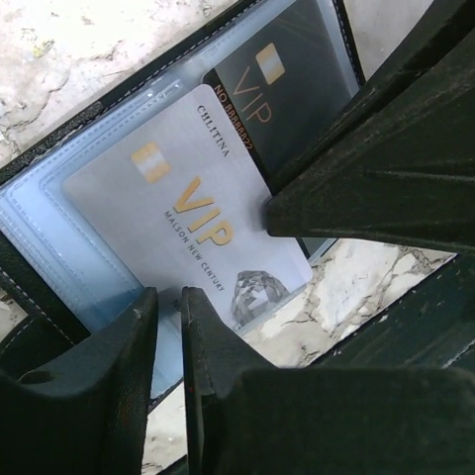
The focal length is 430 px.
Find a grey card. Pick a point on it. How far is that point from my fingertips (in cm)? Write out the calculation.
Where the fingertips would meet: at (168, 296), depth ≈ 14.9 cm
Grey card: at (169, 193), depth ≈ 14.0 cm
Forward = object depth − fingertip depth = 14.0 − 14.9 = -0.9 cm
Right of the fingertips ≈ 0.1 cm
Down from the fingertips ≈ -3.5 cm
Straight-line distance = √(forward² + right² + down²) = √((-0.9)² + 0.1² + (-3.5)²) = 3.6 cm
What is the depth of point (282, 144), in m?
0.16
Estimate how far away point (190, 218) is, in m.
0.14
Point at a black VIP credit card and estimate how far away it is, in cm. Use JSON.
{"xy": [277, 84], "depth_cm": 15.0}
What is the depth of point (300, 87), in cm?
15.4
